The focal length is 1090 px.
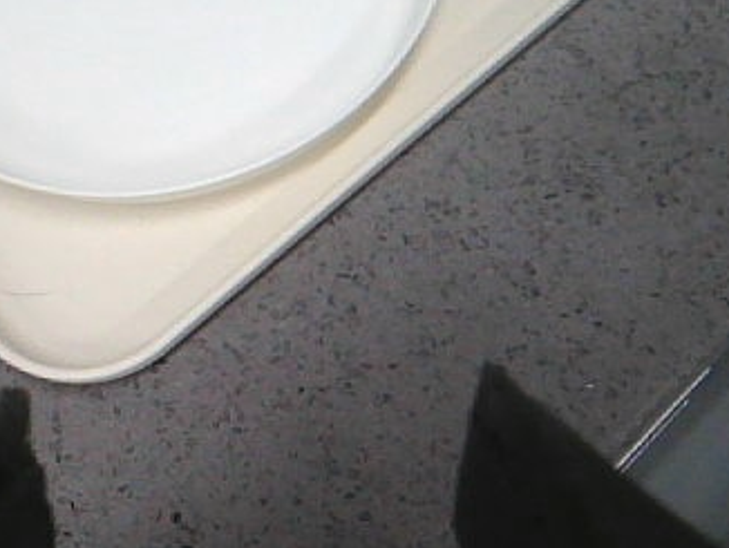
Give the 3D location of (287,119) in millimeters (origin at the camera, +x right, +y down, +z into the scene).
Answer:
(-22, -45, 315)

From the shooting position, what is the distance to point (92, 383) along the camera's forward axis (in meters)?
0.289

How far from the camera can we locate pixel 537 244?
0.301 metres

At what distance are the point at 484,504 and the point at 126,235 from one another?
0.210m

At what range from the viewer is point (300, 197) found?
30.8cm

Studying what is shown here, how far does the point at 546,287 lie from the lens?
0.296 meters

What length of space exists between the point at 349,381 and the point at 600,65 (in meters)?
0.120

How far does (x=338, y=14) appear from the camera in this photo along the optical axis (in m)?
0.330

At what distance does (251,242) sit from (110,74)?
0.236ft

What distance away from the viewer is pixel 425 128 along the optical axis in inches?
12.42

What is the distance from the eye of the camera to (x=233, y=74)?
322 mm

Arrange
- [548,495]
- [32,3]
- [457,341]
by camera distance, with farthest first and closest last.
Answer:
[32,3], [457,341], [548,495]

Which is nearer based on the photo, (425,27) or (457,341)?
(457,341)

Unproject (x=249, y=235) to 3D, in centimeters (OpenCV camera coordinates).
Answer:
(-3.2, -1.1, 30.3)

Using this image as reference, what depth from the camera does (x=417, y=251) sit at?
30.2cm

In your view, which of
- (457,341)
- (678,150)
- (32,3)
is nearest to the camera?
(457,341)

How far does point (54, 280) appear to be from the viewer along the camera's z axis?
300 mm

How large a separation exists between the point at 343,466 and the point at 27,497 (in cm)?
17.8

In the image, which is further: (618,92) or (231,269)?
(618,92)

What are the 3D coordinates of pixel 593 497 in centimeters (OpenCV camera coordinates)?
(1.9, 1.8, 9.4)

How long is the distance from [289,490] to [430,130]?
110 mm

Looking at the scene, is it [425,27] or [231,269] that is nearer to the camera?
[231,269]

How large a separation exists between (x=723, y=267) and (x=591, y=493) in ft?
0.711
